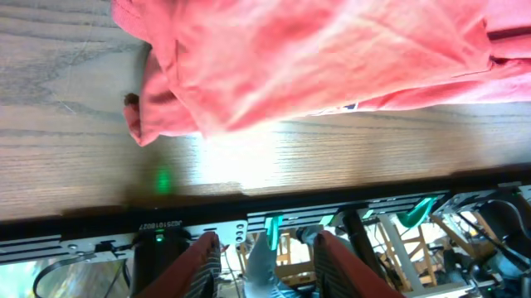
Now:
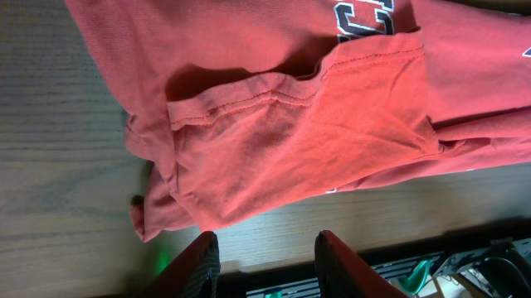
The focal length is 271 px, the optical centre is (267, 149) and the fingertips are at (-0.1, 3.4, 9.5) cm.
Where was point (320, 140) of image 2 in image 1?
[350, 39]
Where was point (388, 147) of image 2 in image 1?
[428, 58]
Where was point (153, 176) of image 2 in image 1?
[149, 65]
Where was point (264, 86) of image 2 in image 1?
out of view
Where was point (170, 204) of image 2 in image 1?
[169, 103]
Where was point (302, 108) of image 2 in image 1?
out of view
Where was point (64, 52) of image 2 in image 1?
out of view
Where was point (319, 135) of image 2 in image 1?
[349, 31]
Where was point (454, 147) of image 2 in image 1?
[503, 67]
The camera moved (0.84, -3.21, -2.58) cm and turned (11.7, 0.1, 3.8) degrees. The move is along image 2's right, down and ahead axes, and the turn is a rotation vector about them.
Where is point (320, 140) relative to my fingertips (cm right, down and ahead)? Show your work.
Match in image 1: (350, 39)
Lens distortion: small
Without the rotation = (350, 39) rotated by (-11.7, -0.1, -3.8) degrees = (339, 94)
Parallax in y = 94 - 140 = -46 px
Pixels from centre = 94 - 149 = -55 px
Depth = (focal length * move down - pixels from centre * move ahead) / parallax = (271 * (-3.21) - (-55) * (-2.58)) / (-46) = (-869.91 - 141.9) / (-46) = -1011.81 / (-46) = 22.0 cm
Right of the camera = (x - centre x) * depth / focal length = (320 - 267) * 22.0 / 271 = 4.3 cm
Down from the camera = (y - centre y) * depth / focal length = (140 - 149) * 22.0 / 271 = -0.7 cm
From the fingertips = (right, down, depth) - fingertips = (4.3, -0.7, 22.0) - (-0.1, 3.4, 9.5) = (4.4, -4.1, 12.5) cm
Between the fingers? no
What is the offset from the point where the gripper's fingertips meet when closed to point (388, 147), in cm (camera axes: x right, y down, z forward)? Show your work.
Match in image 1: (428, 58)
Lens distortion: small
Without the rotation = (428, 58) rotated by (-11.7, -0.1, -3.8) degrees = (415, 107)
Parallax in y = 107 - 147 = -40 px
Pixels from centre = 107 - 149 = -42 px
Depth = (focal length * move down - pixels from centre * move ahead) / parallax = (271 * (-3.21) - (-42) * (-2.58)) / (-40) = (-869.91 - 108.36) / (-40) = -978.27 / (-40) = 24.5 cm
Right of the camera = (x - centre x) * depth / focal length = (388 - 267) * 24.5 / 271 = 10.9 cm
Down from the camera = (y - centre y) * depth / focal length = (147 - 149) * 24.5 / 271 = -0.2 cm
From the fingertips = (right, down, depth) - fingertips = (10.9, -0.2, 24.5) - (-0.1, 3.4, 9.5) = (11.0, -3.6, 15.0) cm
Between the fingers? no
